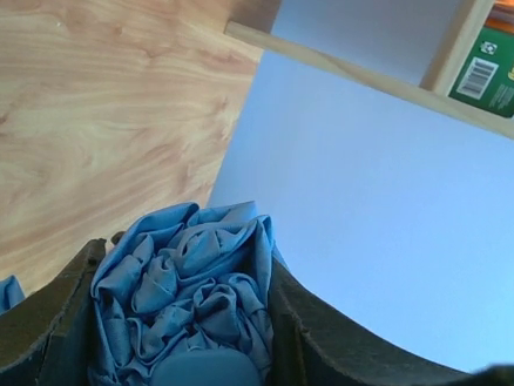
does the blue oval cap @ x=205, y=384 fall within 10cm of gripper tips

Yes.

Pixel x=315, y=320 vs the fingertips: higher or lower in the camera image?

Lower.

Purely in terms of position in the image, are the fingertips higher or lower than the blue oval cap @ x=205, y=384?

Higher.

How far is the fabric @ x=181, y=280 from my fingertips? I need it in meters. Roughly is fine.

0.04m.

